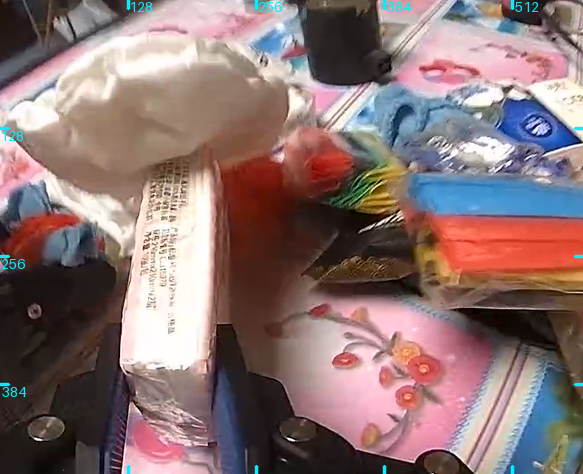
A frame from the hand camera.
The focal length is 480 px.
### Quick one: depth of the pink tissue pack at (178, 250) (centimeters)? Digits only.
12

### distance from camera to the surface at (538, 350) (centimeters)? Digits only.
17

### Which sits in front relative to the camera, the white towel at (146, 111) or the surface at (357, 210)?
white towel at (146, 111)

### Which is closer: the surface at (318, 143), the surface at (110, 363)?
surface at (110, 363)

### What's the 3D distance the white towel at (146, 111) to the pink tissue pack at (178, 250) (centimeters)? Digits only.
4

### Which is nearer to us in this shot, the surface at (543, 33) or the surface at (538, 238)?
surface at (538, 238)

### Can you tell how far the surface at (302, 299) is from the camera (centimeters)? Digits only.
20

